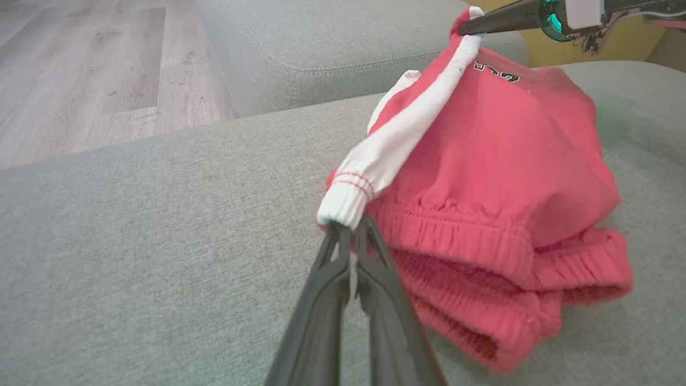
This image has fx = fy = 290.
Q1. Which is further into the scene, pixel (x=395, y=308) or the gathered waistband at (x=465, y=241)?
A1. gathered waistband at (x=465, y=241)

Q2. the depth at pixel (x=178, y=106), in centimeters? Round it. Number only.
A2. 95

Q3. Camera-to-pixel (x=245, y=138) range, in centimeters? Round it. Number only.
A3. 24

Q4. Which one's nearer, pixel (x=291, y=83) or pixel (x=51, y=194)?
A4. pixel (x=51, y=194)

Q5. Please compute the straight-line distance between pixel (x=178, y=106) and pixel (x=395, y=308). Answer in centimeters. Round it. Number only.
A5. 108

Q6. Can you tell me whether pixel (x=140, y=66) or pixel (x=49, y=38) is closer to the camera?
A6. pixel (x=140, y=66)

